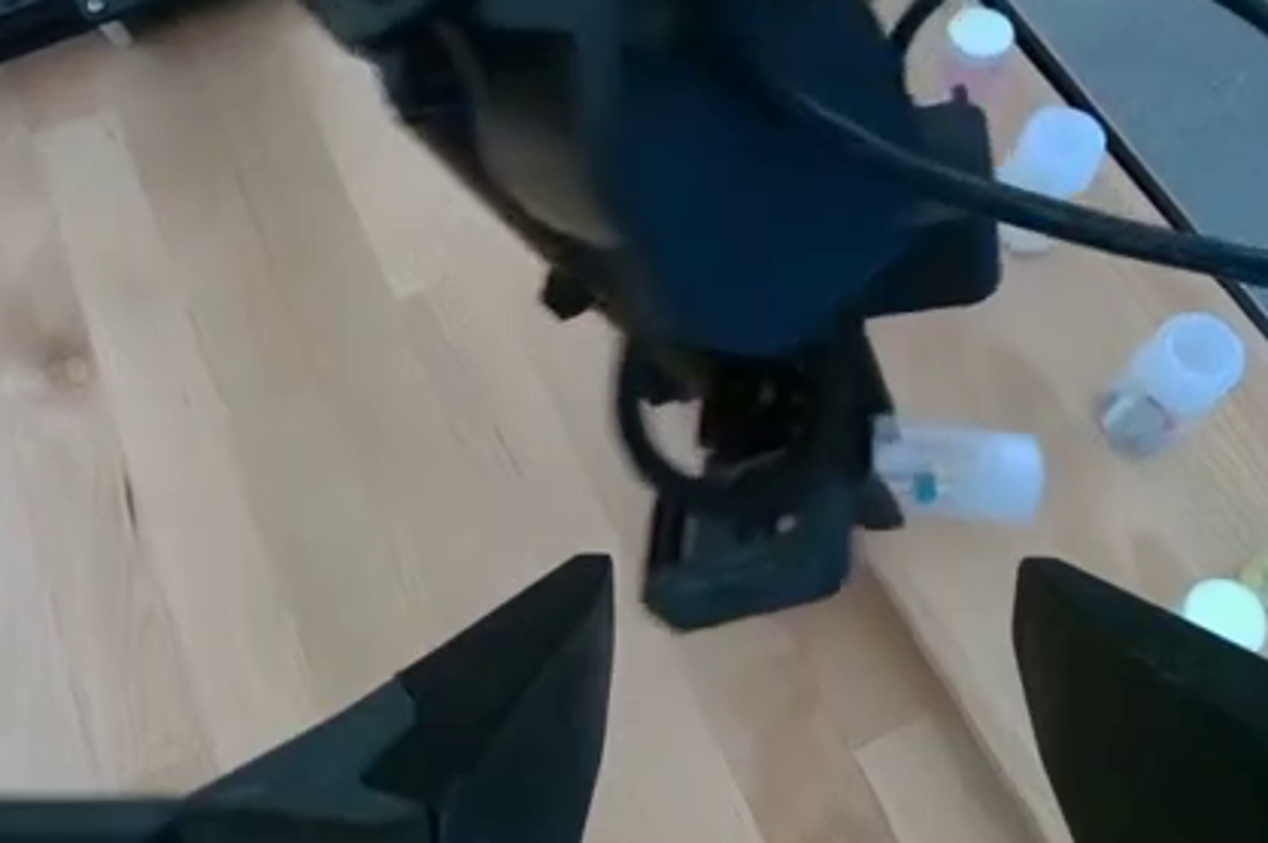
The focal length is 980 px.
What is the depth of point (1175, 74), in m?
1.590
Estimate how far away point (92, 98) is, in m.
0.537
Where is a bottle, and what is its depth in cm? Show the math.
Pixel: (963, 468)
Endpoints: (951, 516), (963, 426)
Size in the image = √((963 − 951)² + (516 − 426)²) = 91 px
Actual size ≈ 3.2 cm
Depth = focal length × actual size ÷ size in the image = 980 × 3.2 ÷ 91 = 34.5 cm
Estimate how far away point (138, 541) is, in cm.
44.0
